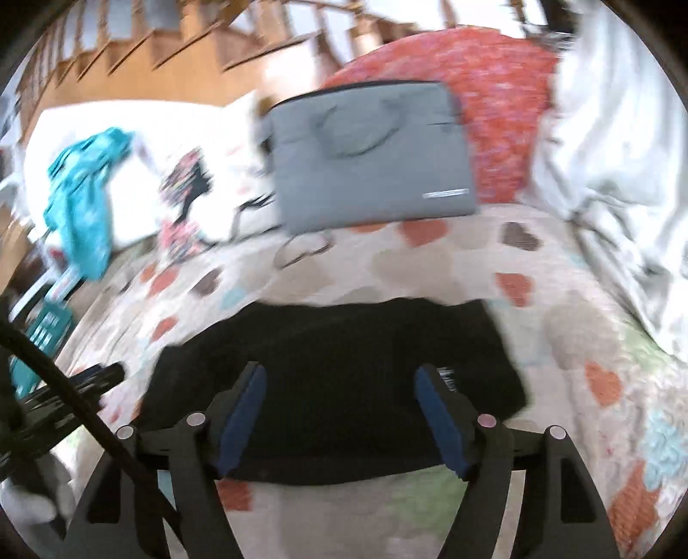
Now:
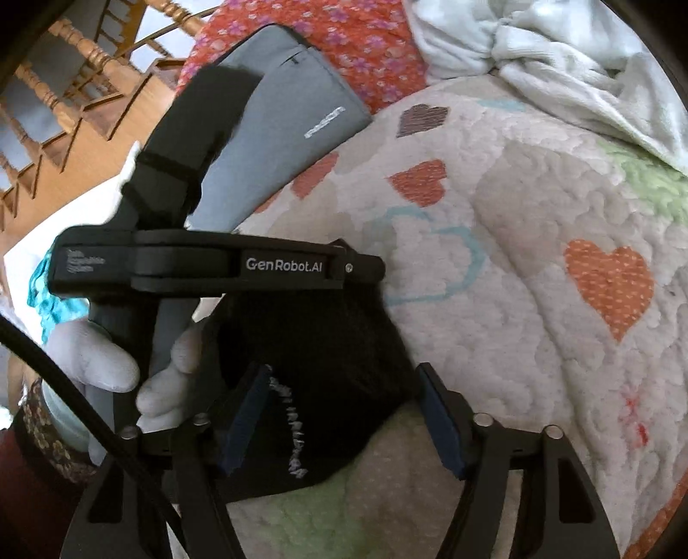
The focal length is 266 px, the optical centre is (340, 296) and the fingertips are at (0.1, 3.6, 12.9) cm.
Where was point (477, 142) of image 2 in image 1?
[554, 278]
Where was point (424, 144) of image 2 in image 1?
[520, 260]
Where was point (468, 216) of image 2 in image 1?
[540, 325]
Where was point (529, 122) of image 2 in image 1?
[587, 282]
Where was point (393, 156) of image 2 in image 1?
[496, 257]
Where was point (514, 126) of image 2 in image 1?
[579, 280]
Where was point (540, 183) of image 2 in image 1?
[582, 323]
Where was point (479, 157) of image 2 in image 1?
[553, 290]
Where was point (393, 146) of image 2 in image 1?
[497, 248]
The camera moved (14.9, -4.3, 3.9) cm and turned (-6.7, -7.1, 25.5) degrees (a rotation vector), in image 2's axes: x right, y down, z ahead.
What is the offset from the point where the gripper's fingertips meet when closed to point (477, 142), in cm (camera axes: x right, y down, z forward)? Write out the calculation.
In image 1: (554, 278)
Lens distortion: too large to triangulate
Estimated depth ≈ 17.9 cm
Right of the camera ≈ 11.9 cm
Down from the camera ≈ -13.4 cm
From the fingertips = (right, down, depth) - fingertips = (11.9, -13.4, 17.9) - (0.1, 3.6, 12.9) = (11.8, -17.0, 5.0) cm
Would closing now pinch that exact spot? no
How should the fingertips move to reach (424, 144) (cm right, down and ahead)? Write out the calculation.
In image 1: (520, 260)
Lens distortion: too large to triangulate
Estimated depth ≈ 22.4 cm
Right of the camera ≈ 8.5 cm
Down from the camera ≈ -15.2 cm
From the fingertips = (right, down, depth) - fingertips = (8.5, -15.2, 22.4) - (0.1, 3.6, 12.9) = (8.4, -18.8, 9.5) cm
Would closing now pinch that exact spot? no
